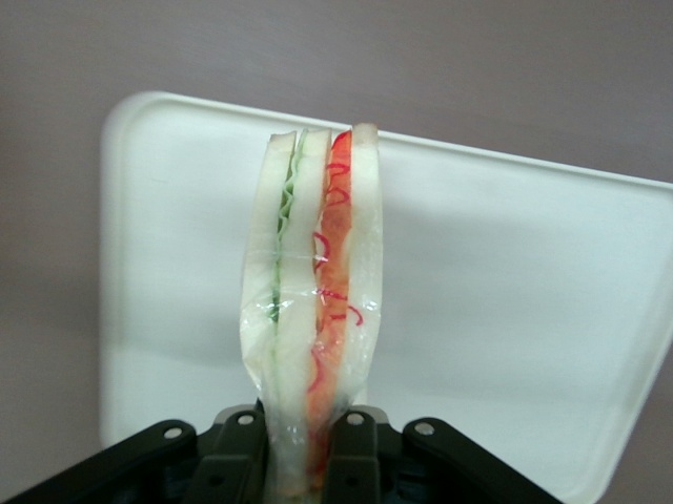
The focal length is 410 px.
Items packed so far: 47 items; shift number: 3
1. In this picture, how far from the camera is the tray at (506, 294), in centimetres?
27.8
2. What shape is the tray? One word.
Rectangular
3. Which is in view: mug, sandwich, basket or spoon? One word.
Sandwich
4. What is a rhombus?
A rhombus is a four-sided shape whose sides are all the same length.
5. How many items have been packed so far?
47 items
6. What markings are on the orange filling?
Thin, curly red lines
